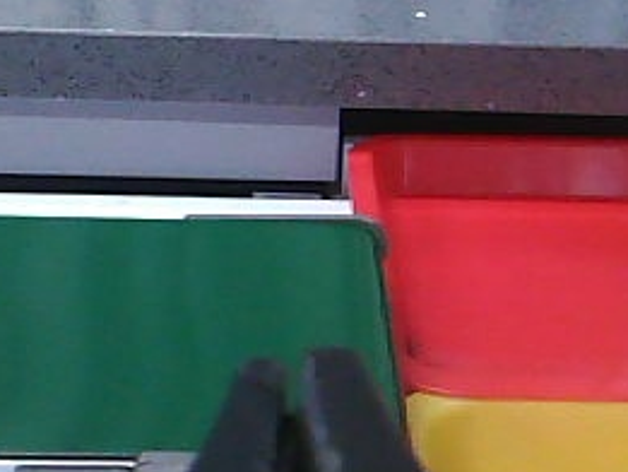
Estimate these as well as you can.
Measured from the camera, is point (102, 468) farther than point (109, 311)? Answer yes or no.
no
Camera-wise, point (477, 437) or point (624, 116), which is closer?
point (477, 437)
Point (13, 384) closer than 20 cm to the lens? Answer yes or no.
no
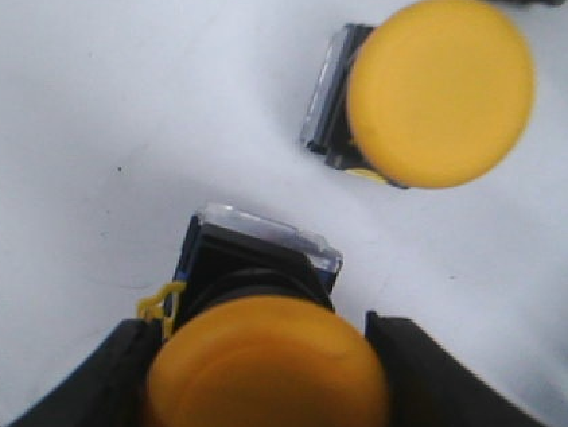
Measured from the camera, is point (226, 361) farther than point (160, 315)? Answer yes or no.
no
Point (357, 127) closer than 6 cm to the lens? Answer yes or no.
no
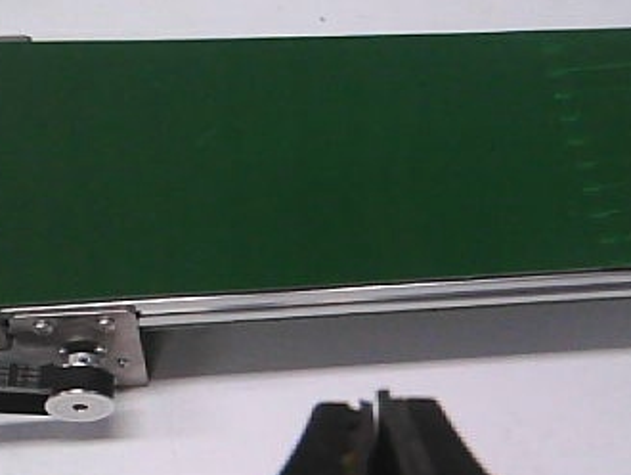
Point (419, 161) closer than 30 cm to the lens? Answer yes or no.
no
